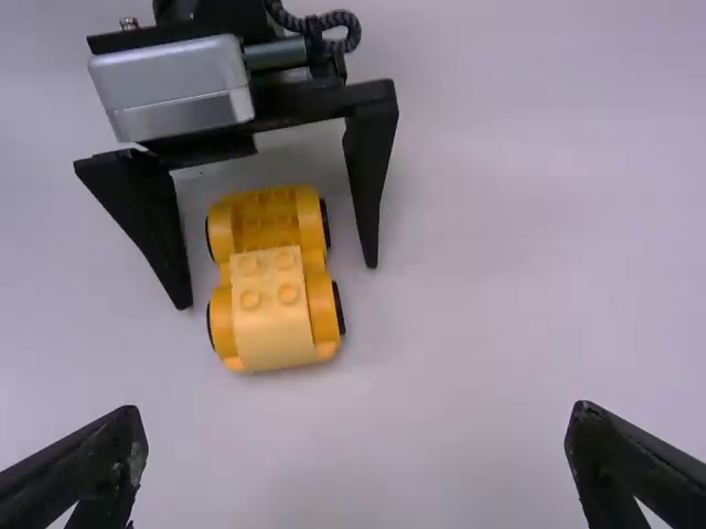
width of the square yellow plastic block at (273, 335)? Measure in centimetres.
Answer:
~3.1 cm
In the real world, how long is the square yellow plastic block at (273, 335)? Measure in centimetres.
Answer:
~5.2 cm
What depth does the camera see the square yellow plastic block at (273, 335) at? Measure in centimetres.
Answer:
~18.1 cm
